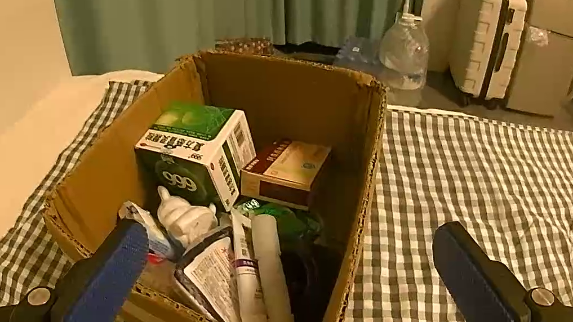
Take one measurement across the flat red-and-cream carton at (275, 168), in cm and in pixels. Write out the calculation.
Actual span ≈ 7.1 cm
Edge pixels: (250, 163), (315, 178)
Span in pixels = sqrt((315 - 250)^2 + (178 - 163)^2) = 67 px
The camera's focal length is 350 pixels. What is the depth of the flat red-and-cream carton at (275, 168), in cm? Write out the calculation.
Depth = focal length * actual span / span in pixels = 350 * 7.1 / 67 = 37.1 cm
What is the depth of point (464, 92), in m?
1.65
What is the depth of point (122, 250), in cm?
8.6
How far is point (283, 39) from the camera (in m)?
2.10
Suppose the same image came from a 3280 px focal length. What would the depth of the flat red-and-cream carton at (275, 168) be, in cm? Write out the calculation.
Depth = focal length * actual span / span in pixels = 3280 * 7.1 / 67 = 347.6 cm
